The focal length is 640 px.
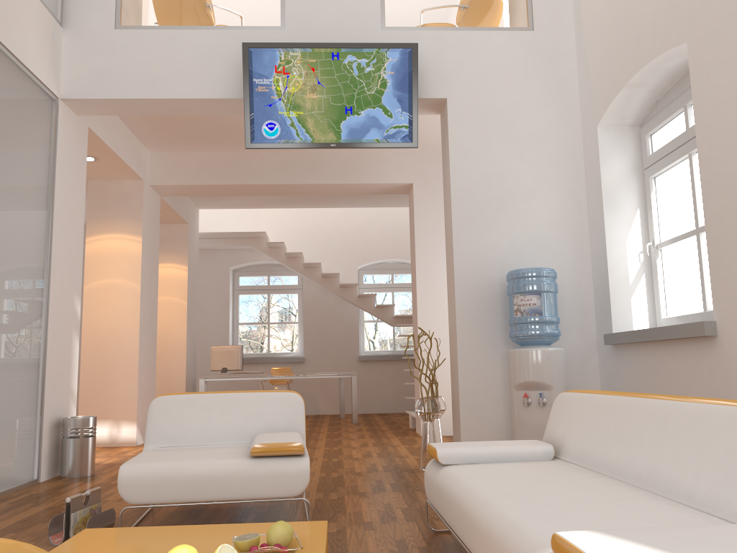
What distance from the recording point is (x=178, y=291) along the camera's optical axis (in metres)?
9.43

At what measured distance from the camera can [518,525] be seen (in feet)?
5.70

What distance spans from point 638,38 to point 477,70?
1.39 meters

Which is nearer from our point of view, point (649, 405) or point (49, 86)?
point (649, 405)

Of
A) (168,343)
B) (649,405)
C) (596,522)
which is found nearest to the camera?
(596,522)

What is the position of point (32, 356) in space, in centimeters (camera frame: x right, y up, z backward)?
(-246, -59, -468)

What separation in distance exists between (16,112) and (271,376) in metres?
5.38

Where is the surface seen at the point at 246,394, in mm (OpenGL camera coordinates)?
(-728, -703, -3811)

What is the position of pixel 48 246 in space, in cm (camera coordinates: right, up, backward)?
(-248, 23, -494)

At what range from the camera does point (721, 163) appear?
3399 millimetres

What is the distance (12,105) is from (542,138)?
13.1ft

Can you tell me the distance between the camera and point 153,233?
774 cm

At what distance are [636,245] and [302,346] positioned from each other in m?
7.66

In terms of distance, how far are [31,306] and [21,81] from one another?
5.30 ft

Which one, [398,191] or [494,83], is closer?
[494,83]

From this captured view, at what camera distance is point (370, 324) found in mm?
13509

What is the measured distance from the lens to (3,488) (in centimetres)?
424

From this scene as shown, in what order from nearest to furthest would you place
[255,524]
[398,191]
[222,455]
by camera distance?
[255,524] → [222,455] → [398,191]

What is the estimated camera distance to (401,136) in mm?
5152

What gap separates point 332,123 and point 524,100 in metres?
1.63

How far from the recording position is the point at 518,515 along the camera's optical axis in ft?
5.95

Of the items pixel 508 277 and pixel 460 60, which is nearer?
pixel 508 277

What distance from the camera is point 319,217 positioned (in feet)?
38.2
